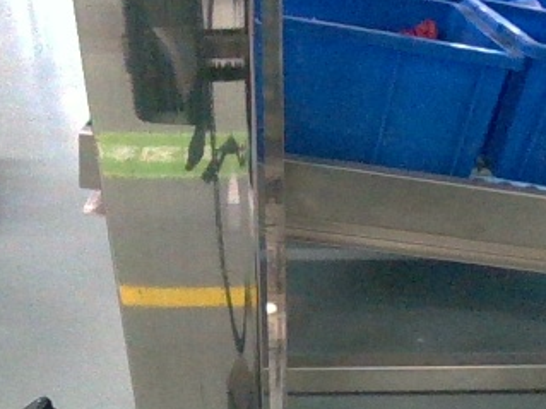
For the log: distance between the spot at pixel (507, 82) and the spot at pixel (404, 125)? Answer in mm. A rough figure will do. 142 millimeters
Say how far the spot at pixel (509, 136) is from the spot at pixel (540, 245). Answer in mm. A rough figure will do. 148 millimeters
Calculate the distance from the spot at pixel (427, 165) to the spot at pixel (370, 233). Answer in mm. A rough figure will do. 112 millimeters
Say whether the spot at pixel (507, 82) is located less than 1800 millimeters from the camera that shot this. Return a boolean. true
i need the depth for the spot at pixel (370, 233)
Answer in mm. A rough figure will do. 868 millimeters
